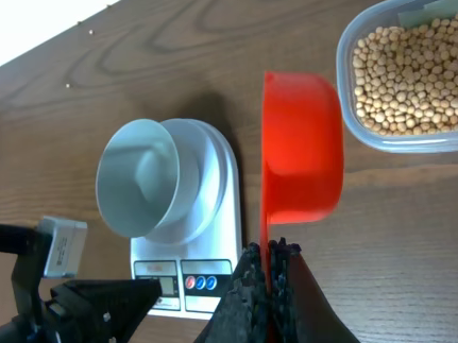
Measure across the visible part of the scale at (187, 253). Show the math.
Physical size: about 21.5 cm
Opposite edges: (167, 315), (216, 130)
Size in pixels = sqrt((216 - 167)^2 + (315 - 130)^2) = 191 px
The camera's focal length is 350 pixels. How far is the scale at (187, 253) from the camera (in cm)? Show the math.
Depth = focal length * physical size / size in pixels = 350 * 21.5 / 191 = 39.4 cm
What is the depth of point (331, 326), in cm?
6.0
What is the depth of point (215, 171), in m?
0.357
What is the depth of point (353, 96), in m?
0.269
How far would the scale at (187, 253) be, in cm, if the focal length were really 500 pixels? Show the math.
Depth = focal length * physical size / size in pixels = 500 * 21.5 / 191 = 56.3 cm
